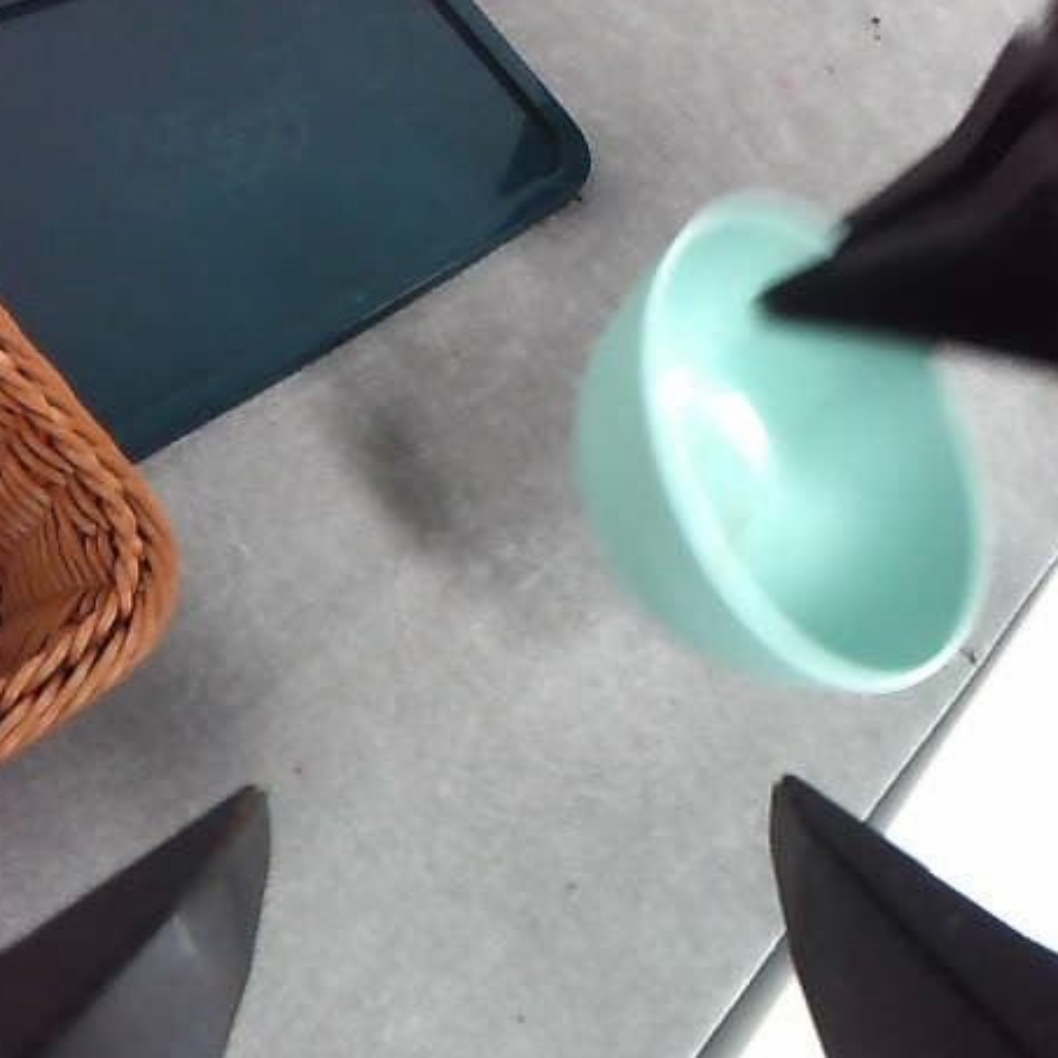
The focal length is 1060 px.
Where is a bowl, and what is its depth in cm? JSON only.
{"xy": [778, 475], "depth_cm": 33.4}
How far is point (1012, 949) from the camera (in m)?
0.084
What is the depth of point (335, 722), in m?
0.321
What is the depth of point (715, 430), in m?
0.330
